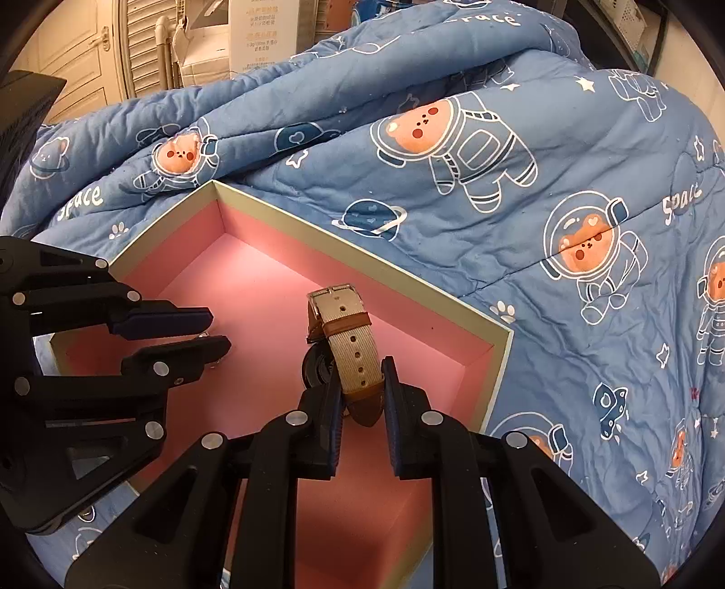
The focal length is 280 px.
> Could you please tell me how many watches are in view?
There is one watch in view.
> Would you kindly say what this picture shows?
The picture shows black robotic grippers at work over an open pink-lined box on a blue space-themed quilt, with one of them holding a strapped watch.
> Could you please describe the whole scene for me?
A black gripper is holding a watch by its tan and brown strap above an open box with a pink interior, while another black gripper reaches in from the left. The box rests on a blue quilt printed with bears in astronaut suits, planets, stars and paw prints. A pale door and some boxes can be seen in the background.
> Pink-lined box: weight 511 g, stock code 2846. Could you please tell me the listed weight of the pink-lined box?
The listed weight of the pink-lined box is 511 g.
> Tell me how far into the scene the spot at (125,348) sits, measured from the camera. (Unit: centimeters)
Approximately 12.6 centimeters.
